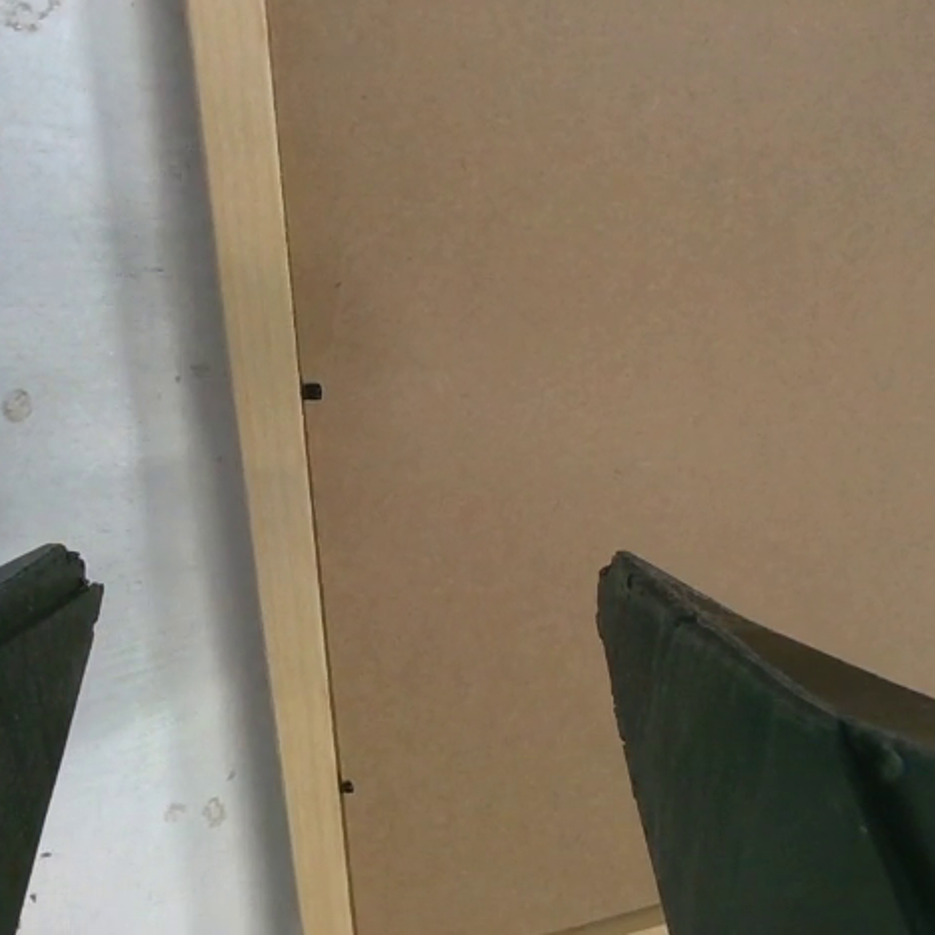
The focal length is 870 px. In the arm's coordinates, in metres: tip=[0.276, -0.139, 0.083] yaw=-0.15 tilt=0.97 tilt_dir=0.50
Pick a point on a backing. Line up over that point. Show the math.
Backing: pixel (766, 276)
Going straight down, the gripper lands at: (93, 460)
Gap right in the picture ≈ 0.158 m
Gap up in the picture ≈ 0.034 m
Picture right, in the arm's axes = (cos(yaw), sin(yaw)) = (cos(-0.15), sin(-0.15)) = (0.989, -0.149)
Picture up, in the arm's axes = (-sin(yaw), cos(yaw)) = (0.149, 0.989)
Move = gap right * picture right + gap up * picture up = 0.158 * (0.989, -0.149) + 0.034 * (0.149, 0.989) = (0.161, 0.010) m
Goal = tip + move = (0.276, -0.139) + (0.161, 0.010) = (0.437, -0.129) m
Length of the move = sqrt(0.161^2 + 0.010^2) = 0.161 m
Lined up to begin with (within 0.02 m)? 0.161 >= 0.02, so no
